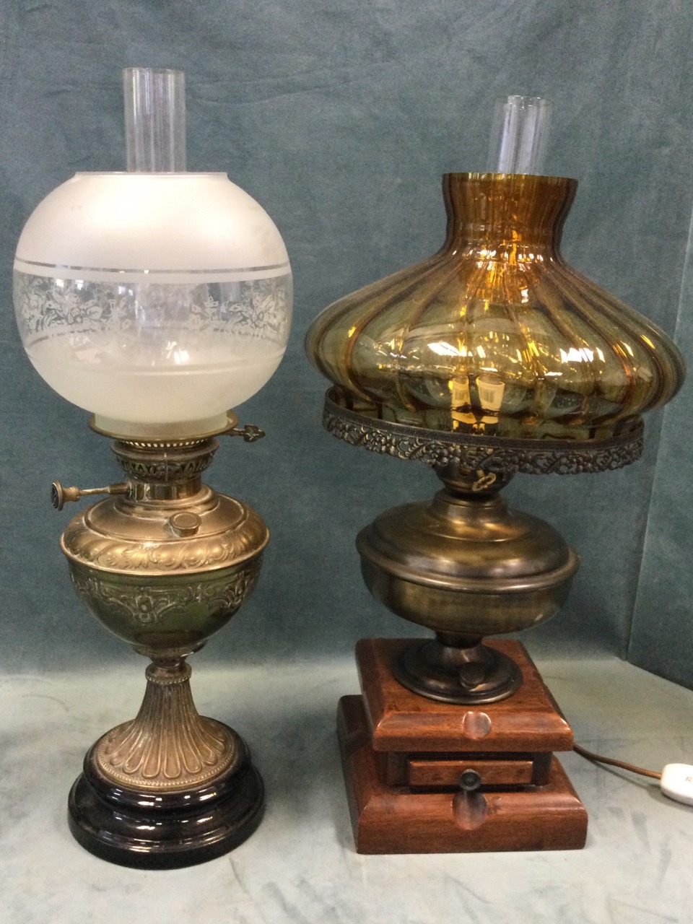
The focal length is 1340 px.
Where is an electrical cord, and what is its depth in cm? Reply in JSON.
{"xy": [616, 762], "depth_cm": 116.2}
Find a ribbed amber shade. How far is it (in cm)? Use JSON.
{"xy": [497, 329], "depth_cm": 91.8}
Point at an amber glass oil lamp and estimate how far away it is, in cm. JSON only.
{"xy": [462, 551], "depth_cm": 101.9}
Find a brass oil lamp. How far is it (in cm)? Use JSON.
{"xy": [164, 395], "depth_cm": 92.0}
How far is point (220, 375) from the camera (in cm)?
92.6
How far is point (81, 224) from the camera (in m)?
0.883
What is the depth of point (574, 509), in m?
1.299
